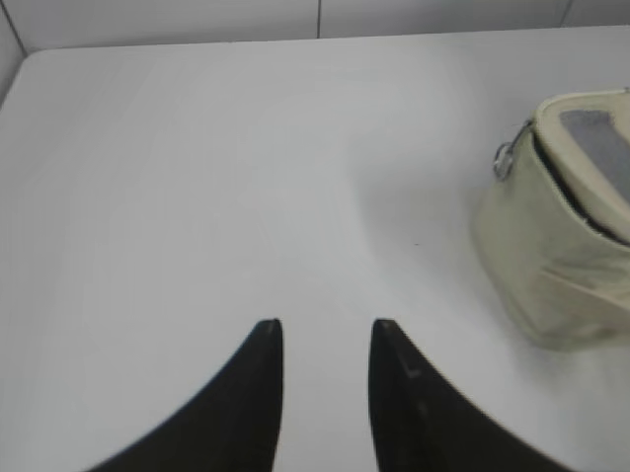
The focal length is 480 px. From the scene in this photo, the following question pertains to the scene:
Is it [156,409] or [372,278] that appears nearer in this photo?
[156,409]

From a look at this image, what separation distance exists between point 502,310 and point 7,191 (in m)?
0.47

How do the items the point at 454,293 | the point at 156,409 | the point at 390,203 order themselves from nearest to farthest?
the point at 156,409
the point at 454,293
the point at 390,203

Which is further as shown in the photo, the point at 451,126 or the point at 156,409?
the point at 451,126

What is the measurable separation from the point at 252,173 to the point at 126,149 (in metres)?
0.14

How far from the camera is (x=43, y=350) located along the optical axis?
15.06 inches

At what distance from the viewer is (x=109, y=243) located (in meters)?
0.44

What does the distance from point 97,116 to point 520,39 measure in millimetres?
556

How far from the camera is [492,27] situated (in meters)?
0.71

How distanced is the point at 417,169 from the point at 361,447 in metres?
0.28

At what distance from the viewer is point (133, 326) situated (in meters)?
0.40

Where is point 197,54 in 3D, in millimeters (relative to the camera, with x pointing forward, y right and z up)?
(624, -151, 235)

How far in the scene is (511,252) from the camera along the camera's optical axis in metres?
0.39

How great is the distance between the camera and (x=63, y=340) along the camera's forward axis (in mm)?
388

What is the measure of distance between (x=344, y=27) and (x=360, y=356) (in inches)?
19.08

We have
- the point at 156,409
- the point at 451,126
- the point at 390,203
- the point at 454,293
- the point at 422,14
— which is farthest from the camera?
the point at 422,14

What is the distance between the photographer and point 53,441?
0.34 meters

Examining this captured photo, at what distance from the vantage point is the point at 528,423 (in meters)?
0.36

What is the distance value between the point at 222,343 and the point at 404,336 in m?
0.31

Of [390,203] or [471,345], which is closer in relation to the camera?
[471,345]

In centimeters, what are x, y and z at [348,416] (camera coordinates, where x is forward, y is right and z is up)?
(36.1, 2.4, -13.1)

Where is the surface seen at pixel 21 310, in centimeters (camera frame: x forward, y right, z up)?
(40.2, -23.9, -6.0)

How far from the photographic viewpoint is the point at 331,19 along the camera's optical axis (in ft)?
2.18
